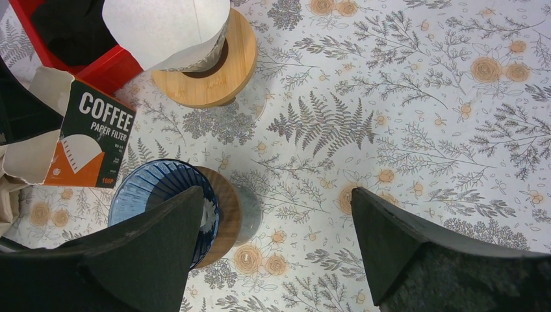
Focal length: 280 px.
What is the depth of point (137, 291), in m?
0.081
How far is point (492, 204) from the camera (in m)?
0.366
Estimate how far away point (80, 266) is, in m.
0.058
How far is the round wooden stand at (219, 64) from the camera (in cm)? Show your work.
True size ≈ 10.7 cm
Endpoints: (175, 101), (254, 37)
Apparent size = √((254 − 175)² + (101 − 37)²) = 102 px
Depth = focal length × true size / apparent size = 280 × 10.7 / 102 = 29.4 cm
